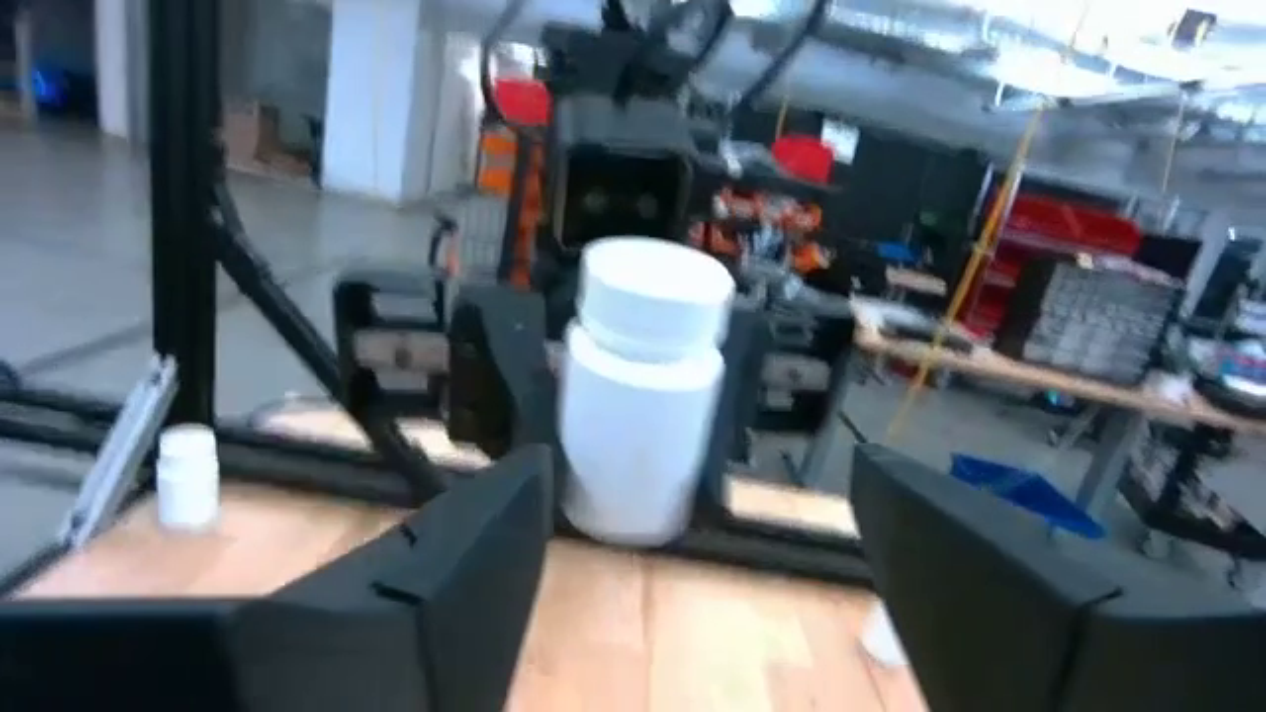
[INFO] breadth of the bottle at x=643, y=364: 0.039 m
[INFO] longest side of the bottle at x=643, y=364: 0.079 m
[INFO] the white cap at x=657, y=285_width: 0.036 m
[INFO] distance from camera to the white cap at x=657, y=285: 0.145 m
